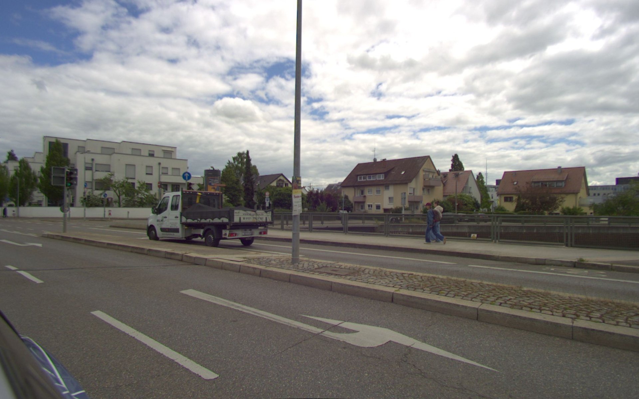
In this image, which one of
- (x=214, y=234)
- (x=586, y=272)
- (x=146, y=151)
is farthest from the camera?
(x=146, y=151)

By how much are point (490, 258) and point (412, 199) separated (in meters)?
45.8

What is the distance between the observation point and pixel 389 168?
62080mm

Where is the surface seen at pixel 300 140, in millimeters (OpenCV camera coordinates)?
(-328, -1254, 7443)

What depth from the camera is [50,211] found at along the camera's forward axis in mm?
49461

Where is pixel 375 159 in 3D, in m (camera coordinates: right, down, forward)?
(12.37, -7.77, 67.77)

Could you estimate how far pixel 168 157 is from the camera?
6010 centimetres

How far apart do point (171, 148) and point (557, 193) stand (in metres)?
65.1

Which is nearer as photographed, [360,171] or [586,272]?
[586,272]

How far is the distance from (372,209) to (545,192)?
27229 millimetres

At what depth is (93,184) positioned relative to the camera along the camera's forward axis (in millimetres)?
53164

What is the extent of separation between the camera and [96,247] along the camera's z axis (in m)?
12.4

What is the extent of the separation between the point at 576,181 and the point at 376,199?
37518 millimetres

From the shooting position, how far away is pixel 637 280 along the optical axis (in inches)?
280

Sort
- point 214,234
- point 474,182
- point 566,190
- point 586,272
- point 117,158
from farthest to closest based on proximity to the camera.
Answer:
1. point 474,182
2. point 566,190
3. point 117,158
4. point 214,234
5. point 586,272

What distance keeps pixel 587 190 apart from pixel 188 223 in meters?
78.6

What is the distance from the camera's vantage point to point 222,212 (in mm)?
11981

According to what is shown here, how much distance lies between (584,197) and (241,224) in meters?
75.0

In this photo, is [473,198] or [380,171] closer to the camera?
[380,171]

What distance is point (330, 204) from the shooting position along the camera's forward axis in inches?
2221

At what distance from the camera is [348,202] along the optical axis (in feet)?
209

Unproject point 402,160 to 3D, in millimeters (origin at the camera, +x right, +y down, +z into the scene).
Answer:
(16401, -6912, 62255)

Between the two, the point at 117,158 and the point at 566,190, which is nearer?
the point at 117,158
